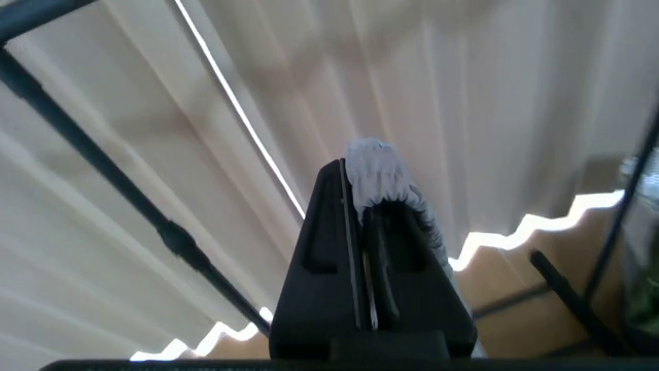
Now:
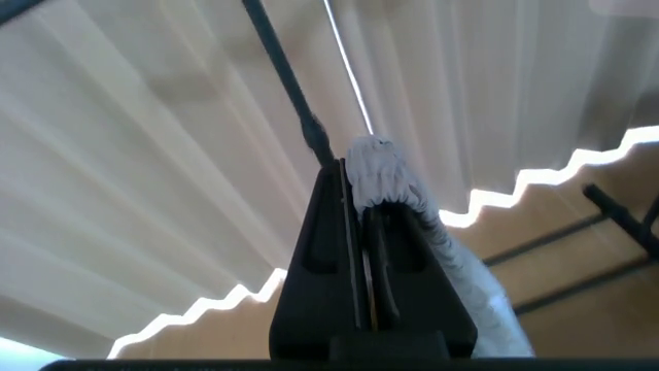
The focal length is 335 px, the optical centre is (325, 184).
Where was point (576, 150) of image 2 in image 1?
[525, 216]
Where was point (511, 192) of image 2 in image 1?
[457, 256]
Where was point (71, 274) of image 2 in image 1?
out of view
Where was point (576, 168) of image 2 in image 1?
[527, 234]
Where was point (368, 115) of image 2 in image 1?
[288, 186]
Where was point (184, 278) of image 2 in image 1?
[115, 335]
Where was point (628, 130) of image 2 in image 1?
[577, 196]
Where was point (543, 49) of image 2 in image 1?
[471, 124]
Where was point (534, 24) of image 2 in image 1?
[458, 100]
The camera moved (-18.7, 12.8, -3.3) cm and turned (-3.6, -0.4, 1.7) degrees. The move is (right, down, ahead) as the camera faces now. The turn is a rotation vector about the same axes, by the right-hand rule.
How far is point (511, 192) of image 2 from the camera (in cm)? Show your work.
In image 1: (457, 256)
Lens distortion: small
With the camera's turn undone = (457, 256) rotated by (3.6, 0.4, -1.7) degrees = (460, 230)
Disparity in x = 460 − 511 = -51 px
Pixels from centre = 460 − 325 = 135 px
Depth = (focal length × move right − pixels from centre × move ahead) ÷ disparity = (335 × (-18.7) − 135 × (-3.3)) ÷ (-51) = (-6264.5 − (-445.5)) ÷ (-51) = -5819 ÷ (-51) = 114.1 cm
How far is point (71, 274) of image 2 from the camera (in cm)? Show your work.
In image 1: out of view, so can't triangulate
Depth by eye ≈ 104.3 cm
